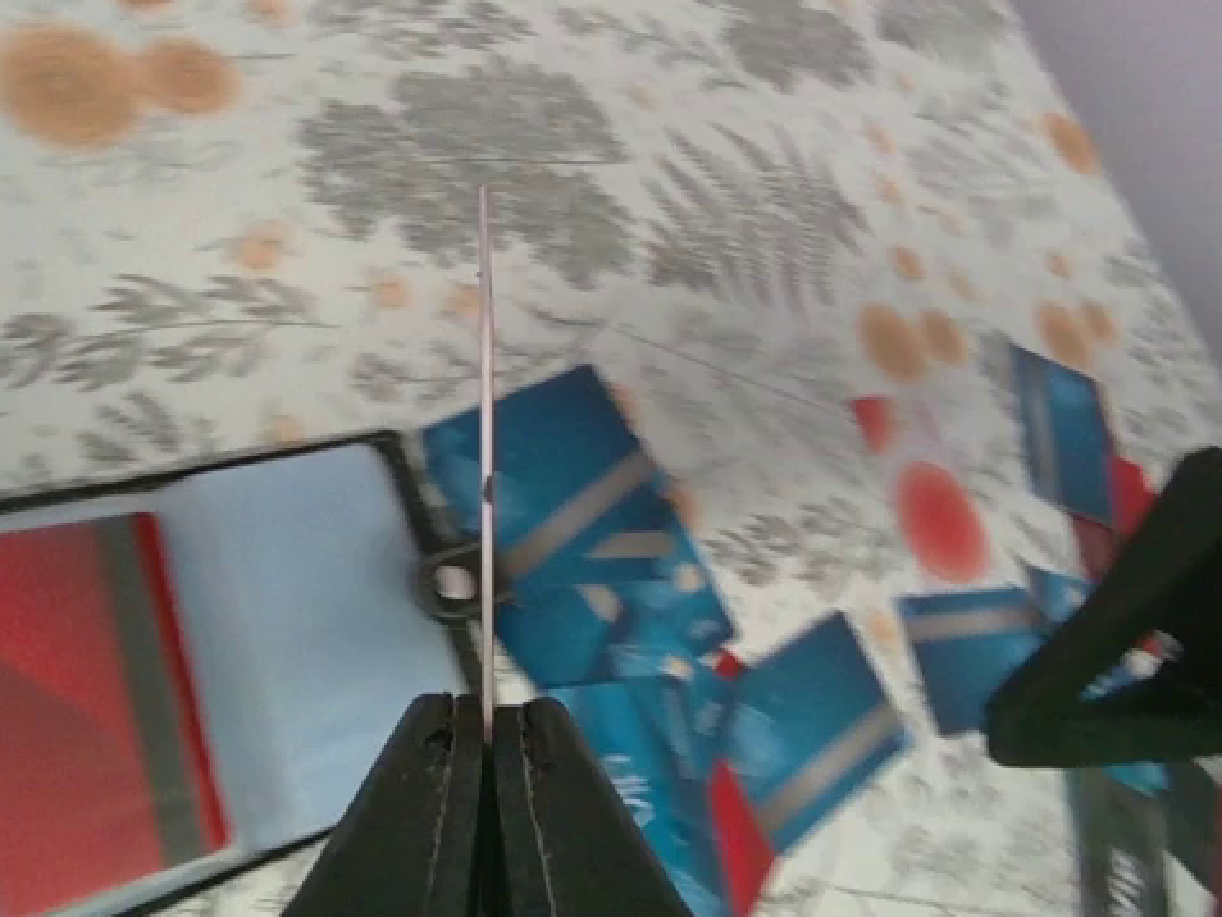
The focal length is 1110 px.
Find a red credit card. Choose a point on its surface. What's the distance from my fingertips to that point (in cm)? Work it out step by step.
Where the fingertips would meet: at (492, 756), depth ≈ 9.5 cm
Red credit card: at (101, 808), depth ≈ 25.4 cm
Ahead = object depth − fingertip depth = 25.4 − 9.5 = 15.9 cm
Right of the fingertips ≈ -8.7 cm
Down from the fingertips ≈ 7.0 cm
Total distance = √(ahead² + right² + down²) = √(15.9² + (-8.7)² + 7.0²) = 19.4 cm
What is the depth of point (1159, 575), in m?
0.219
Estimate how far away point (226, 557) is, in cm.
29.2
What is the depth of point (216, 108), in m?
0.371
